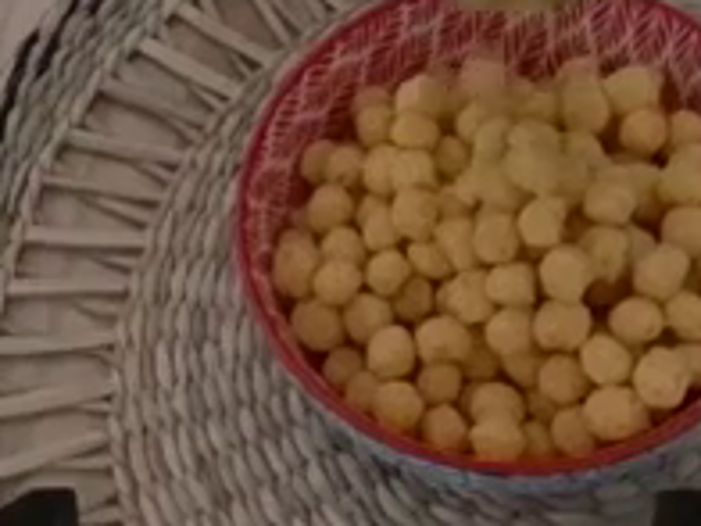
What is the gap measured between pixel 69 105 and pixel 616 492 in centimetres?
18.9

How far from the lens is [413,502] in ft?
0.929

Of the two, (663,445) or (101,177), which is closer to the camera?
(663,445)

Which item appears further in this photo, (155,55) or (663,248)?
(155,55)

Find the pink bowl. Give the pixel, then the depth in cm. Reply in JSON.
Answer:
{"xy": [516, 227], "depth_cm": 24.2}

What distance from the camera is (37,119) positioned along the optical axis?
1.112 feet

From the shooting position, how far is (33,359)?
30.7 cm

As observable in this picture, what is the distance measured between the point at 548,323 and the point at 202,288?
0.110 meters

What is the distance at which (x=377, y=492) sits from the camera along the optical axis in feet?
0.936

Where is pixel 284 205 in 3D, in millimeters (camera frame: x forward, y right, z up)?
(261, -15, 12)

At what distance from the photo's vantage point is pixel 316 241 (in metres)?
0.259

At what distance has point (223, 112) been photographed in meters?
0.336

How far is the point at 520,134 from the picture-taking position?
0.249 metres

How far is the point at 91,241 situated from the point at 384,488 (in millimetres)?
107

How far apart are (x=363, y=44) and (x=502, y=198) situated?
0.179ft

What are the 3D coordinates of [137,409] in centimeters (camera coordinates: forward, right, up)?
(29.9, -5.6, -3.8)

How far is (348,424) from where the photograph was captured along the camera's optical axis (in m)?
0.232

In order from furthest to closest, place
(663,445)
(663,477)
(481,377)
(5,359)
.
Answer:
(5,359) → (663,477) → (481,377) → (663,445)
